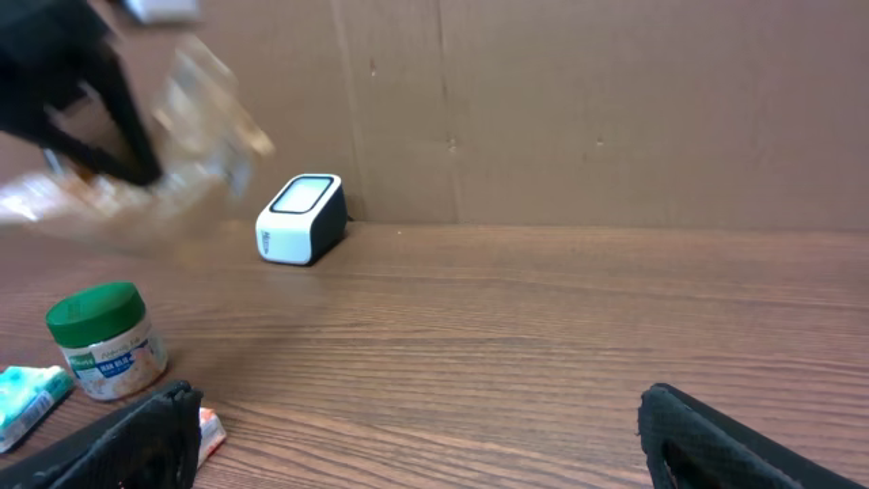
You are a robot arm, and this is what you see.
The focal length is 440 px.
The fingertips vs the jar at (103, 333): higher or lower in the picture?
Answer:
Lower.
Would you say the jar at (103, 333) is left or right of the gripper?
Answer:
Left.
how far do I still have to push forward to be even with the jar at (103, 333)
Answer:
Around 0.217 metres.
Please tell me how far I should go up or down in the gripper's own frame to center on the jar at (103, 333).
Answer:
Down: 0.142 metres.
